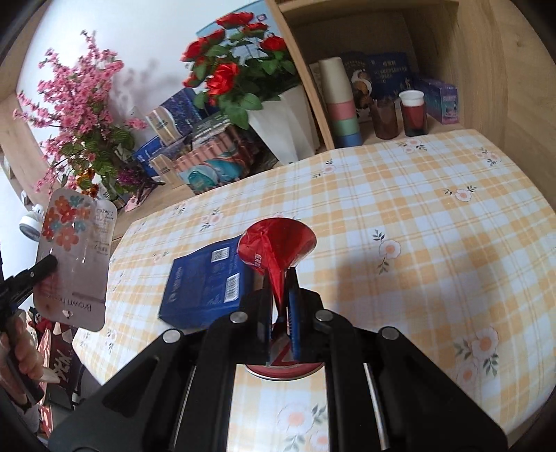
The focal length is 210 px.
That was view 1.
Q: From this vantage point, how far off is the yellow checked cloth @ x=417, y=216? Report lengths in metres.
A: 0.260 meters
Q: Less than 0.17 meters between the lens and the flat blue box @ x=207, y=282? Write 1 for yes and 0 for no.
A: 0
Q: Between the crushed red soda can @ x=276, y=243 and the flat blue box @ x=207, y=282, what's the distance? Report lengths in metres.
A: 0.202 meters
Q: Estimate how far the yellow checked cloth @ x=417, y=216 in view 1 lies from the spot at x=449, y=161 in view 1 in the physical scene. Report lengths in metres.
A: 0.171 meters
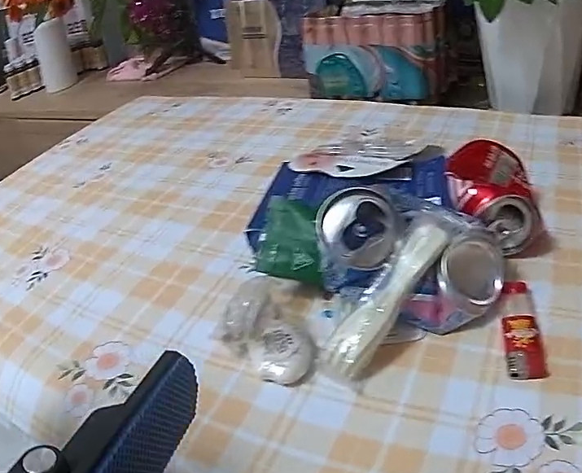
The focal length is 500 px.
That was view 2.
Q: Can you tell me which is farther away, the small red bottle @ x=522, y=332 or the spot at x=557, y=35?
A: The spot at x=557, y=35
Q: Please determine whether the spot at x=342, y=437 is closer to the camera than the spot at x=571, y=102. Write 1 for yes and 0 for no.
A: 1
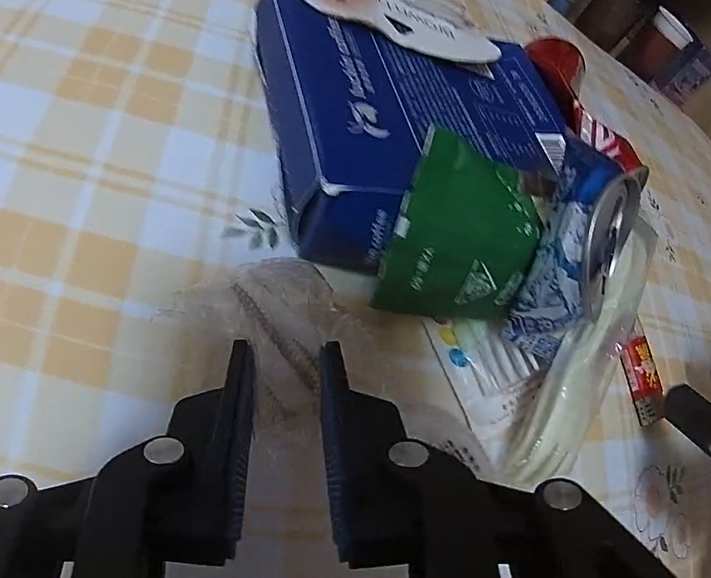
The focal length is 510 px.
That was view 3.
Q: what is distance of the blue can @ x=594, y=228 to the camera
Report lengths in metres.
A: 0.144 meters
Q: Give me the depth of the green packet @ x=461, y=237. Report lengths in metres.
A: 0.147 meters
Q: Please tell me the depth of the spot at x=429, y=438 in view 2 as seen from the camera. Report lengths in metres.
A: 0.249 meters
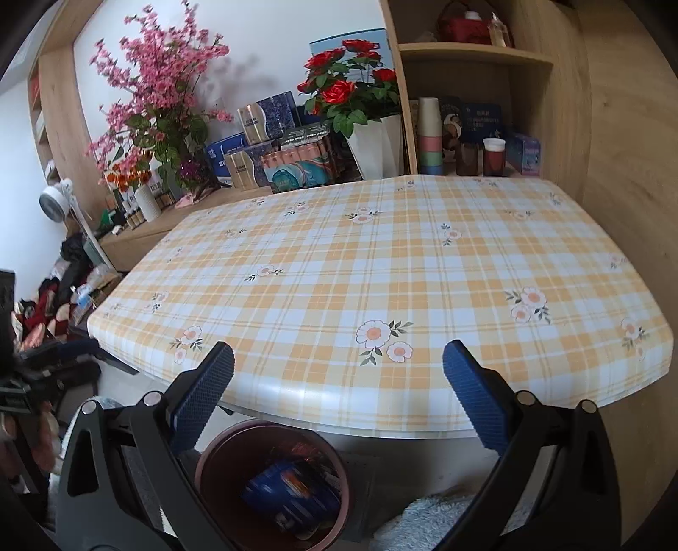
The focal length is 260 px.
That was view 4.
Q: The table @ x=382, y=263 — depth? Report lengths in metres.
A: 0.380 meters
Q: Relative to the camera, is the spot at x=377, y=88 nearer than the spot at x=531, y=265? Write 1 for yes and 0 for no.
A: 0
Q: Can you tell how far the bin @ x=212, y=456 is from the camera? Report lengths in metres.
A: 0.322 meters
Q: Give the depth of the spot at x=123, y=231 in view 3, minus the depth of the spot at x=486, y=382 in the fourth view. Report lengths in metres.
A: 0.075 meters
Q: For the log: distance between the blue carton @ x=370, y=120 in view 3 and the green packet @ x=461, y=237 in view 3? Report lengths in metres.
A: 0.052 meters
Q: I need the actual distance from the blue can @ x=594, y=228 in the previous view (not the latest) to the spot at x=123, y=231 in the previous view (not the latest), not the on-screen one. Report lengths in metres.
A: 0.148 meters
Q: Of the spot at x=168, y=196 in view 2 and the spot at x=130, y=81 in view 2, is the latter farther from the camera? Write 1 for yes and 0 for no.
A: 1
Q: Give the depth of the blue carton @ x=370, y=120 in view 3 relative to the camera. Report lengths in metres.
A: 0.165 meters
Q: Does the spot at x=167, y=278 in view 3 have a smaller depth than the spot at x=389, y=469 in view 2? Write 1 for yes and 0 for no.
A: 1
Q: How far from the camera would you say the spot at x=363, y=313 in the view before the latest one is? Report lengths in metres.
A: 0.181 meters
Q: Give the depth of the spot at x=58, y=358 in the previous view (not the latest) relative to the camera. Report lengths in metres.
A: 0.125 meters
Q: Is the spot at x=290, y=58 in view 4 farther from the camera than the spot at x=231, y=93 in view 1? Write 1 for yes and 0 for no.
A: 1
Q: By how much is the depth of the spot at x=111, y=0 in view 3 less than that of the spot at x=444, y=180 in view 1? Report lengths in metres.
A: 0.087 meters
